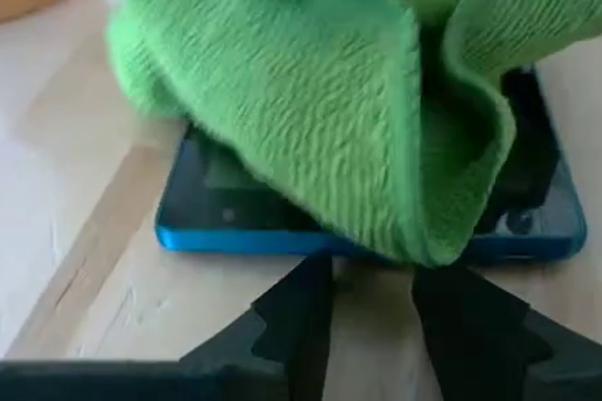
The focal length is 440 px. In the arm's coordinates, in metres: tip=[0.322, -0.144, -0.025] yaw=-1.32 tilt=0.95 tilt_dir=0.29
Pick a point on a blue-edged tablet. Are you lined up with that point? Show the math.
Blue-edged tablet: pixel (224, 214)
Where the gripper would land if lowered straight down: (376, 270)
Gap right in the image ≈ -0.035 m
Gap up in the image ≈ 0.008 m
Image right, in the arm's axes = (cos(yaw), sin(yaw)) = (cos(-1.32), sin(-1.32)) = (0.248, -0.969)
Image up, in the arm's axes = (-sin(yaw), cos(yaw)) = (0.969, 0.248)
Move = gap right × image right + gap up × image up = -0.035 × (0.248, -0.969) + 0.008 × (0.969, 0.248) = (-0.001, 0.036) m
Goal = tip + move = (0.322, -0.144) + (-0.001, 0.036) = (0.321, -0.108) m
Length of the move = √((-0.001)² + 0.036²) = 0.036 m
Lined up (within 0.02 m)? 0.036 ≥ 0.02, so no
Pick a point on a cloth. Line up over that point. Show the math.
Cloth: pixel (264, 32)
Where the gripper would land if lowered straight down: (376, 270)
Gap right in the image ≈ -0.020 m
Gap up in the image ≈ 0.020 m
Image right, in the arm's axes = (cos(yaw), sin(yaw)) = (cos(-1.32), sin(-1.32)) = (0.248, -0.969)
Image up, in the arm's axes = (-sin(yaw), cos(yaw)) = (0.969, 0.248)
Move = gap right × image right + gap up × image up = -0.020 × (0.248, -0.969) + 0.020 × (0.969, 0.248) = (0.014, 0.024) m
Goal = tip + move = (0.322, -0.144) + (0.014, 0.024) = (0.336, -0.120) m
Length of the move = √(0.014² + 0.024²) = 0.028 m
Lined up before moving (within 0.02 m)? 0.028 ≥ 0.02, so no
